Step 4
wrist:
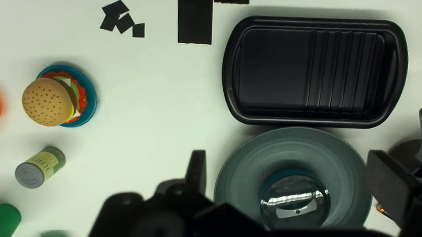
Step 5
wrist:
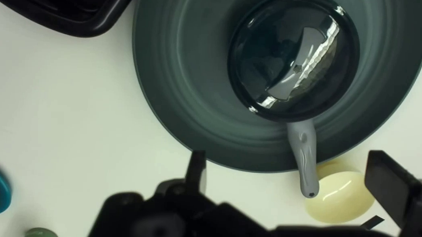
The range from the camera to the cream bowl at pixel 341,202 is 34 centimetres.
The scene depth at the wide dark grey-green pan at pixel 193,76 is 29 centimetres.
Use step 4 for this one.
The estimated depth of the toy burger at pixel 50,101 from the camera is 42 centimetres.
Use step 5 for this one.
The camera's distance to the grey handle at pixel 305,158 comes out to 29 centimetres.
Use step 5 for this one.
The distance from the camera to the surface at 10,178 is 37 centimetres.
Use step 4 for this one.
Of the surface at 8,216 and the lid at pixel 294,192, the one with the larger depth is the surface at 8,216.
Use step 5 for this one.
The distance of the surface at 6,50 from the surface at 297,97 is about 27 centimetres.
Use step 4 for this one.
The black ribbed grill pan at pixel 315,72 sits 44 centimetres from the camera.
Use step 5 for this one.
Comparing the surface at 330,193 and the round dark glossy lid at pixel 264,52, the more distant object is the surface at 330,193.
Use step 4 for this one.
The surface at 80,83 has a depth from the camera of 46 centimetres.
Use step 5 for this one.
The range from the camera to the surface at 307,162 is 29 centimetres.
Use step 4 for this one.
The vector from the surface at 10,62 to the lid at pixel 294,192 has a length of 48 centimetres.
